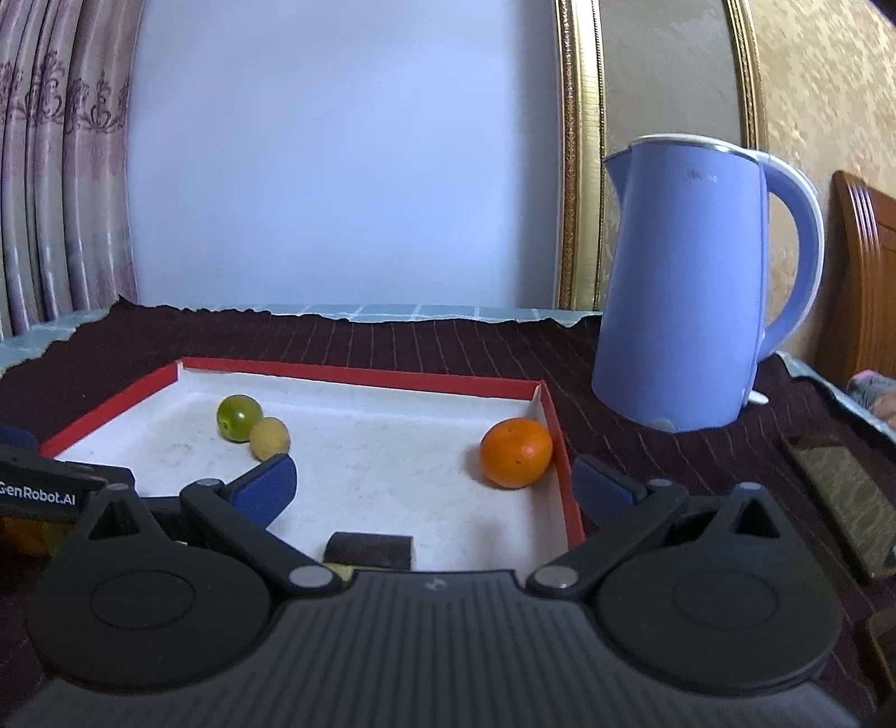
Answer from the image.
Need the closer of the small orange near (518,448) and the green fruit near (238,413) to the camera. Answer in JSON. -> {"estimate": "small orange"}
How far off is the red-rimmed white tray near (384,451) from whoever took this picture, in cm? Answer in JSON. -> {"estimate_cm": 26.6}
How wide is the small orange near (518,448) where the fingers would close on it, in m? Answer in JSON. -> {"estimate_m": 0.041}
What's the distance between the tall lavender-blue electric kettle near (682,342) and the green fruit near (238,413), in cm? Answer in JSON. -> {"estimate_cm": 32.2}
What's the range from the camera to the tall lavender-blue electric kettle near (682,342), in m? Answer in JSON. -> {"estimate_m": 0.271}
